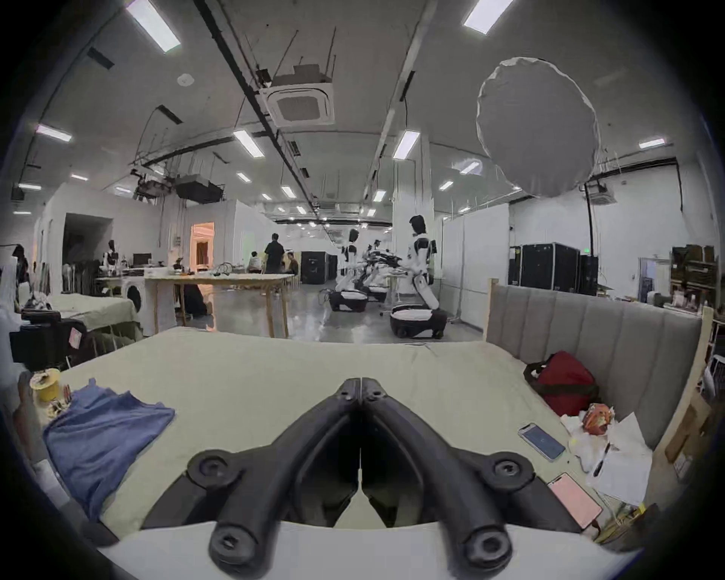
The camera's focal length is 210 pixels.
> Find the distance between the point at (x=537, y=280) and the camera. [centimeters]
314.2 cm.
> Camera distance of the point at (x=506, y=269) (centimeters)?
226.3 cm.
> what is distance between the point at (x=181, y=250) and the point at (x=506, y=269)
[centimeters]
898.3 cm.
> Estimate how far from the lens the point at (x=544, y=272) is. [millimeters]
2961 mm.
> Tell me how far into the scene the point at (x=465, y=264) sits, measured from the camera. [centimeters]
315.7 cm.
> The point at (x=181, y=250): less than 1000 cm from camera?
Yes.
